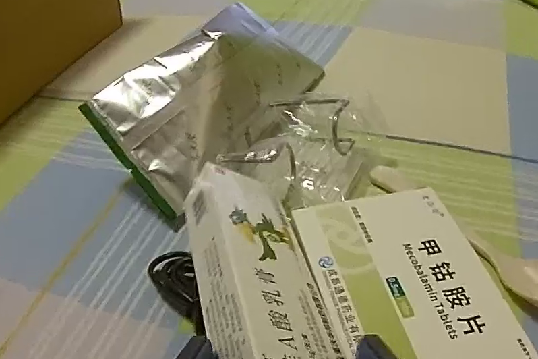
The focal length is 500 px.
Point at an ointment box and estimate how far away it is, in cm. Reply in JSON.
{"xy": [262, 310], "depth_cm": 14.0}
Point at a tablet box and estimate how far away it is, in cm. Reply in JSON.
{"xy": [427, 286], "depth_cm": 19.4}
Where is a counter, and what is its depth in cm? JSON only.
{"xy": [454, 43], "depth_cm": 42.8}
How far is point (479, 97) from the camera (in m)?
0.354
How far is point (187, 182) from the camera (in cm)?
26.3
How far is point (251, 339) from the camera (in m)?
0.130
